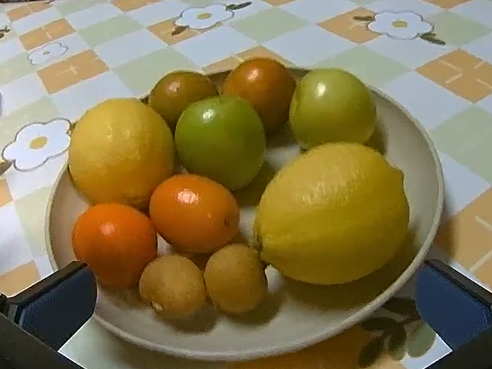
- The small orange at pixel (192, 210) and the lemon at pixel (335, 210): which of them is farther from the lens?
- The small orange is more distant.
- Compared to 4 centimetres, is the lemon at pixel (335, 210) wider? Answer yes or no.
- Yes.
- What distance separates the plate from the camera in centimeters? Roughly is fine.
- The camera is 19 centimetres from the plate.
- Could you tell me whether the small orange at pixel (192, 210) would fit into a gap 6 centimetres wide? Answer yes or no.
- Yes.
